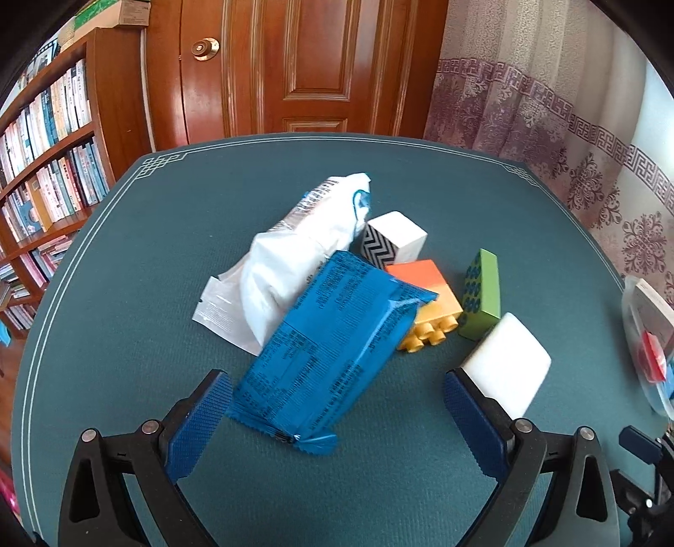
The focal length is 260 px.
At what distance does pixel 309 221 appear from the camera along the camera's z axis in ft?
0.454

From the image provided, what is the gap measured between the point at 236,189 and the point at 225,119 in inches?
21.57

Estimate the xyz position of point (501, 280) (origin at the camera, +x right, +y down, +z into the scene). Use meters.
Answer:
(0.138, -0.014, 0.191)

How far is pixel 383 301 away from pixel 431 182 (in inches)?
9.46

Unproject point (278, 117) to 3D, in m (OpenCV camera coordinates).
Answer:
(-0.170, -0.504, 0.591)

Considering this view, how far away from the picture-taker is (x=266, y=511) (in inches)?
3.38

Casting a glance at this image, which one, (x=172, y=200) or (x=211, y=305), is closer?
(x=211, y=305)

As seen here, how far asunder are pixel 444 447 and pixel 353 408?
0.054 m

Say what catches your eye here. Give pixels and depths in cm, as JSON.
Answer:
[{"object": "blue packet", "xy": [332, 344], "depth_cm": 10.7}]

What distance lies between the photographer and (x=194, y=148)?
0.309m

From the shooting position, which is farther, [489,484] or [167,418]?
[489,484]

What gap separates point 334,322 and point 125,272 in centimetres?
18.4

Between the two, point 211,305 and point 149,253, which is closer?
point 211,305

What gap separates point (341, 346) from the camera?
105 millimetres

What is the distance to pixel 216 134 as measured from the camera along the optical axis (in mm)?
580

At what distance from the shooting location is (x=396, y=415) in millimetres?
122

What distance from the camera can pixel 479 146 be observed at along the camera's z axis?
400 millimetres

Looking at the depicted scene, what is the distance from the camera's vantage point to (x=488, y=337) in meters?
0.123
